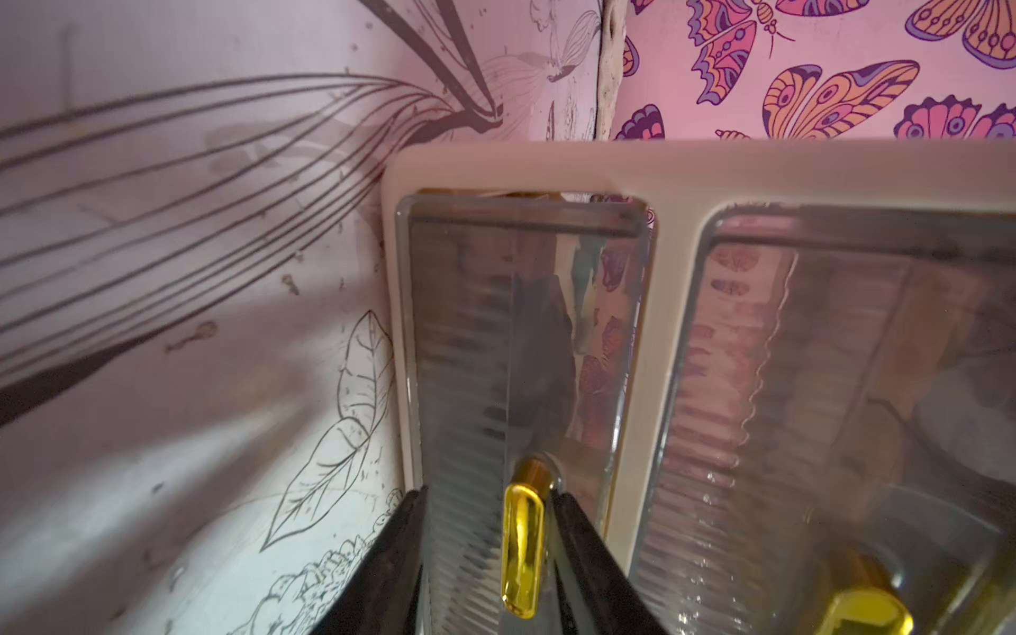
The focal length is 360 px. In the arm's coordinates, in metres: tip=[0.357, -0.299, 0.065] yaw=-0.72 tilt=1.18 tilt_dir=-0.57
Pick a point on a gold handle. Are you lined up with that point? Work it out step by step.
Gold handle: pixel (522, 549)
Going straight down, the gripper lands at: (338, 457)
Gap right in the image: about 0.009 m
Gap up in the image: about -0.019 m
Image right, in the arm's axes = (cos(yaw), sin(yaw)) = (cos(-0.72), sin(-0.72)) = (0.752, -0.659)
Image up, in the arm's axes = (-sin(yaw), cos(yaw)) = (0.659, 0.752)
Move = gap right * image right + gap up * image up = 0.009 * (0.752, -0.659) + (-0.019) * (0.659, 0.752) = (-0.006, -0.020) m
New position = tip + move = (0.357, -0.299) + (-0.006, -0.020) = (0.351, -0.319) m
Distance to move = sqrt((-0.006)^2 + (-0.020)^2) = 0.021 m
Lined up (within 0.02 m)? 0.021 >= 0.02, so no
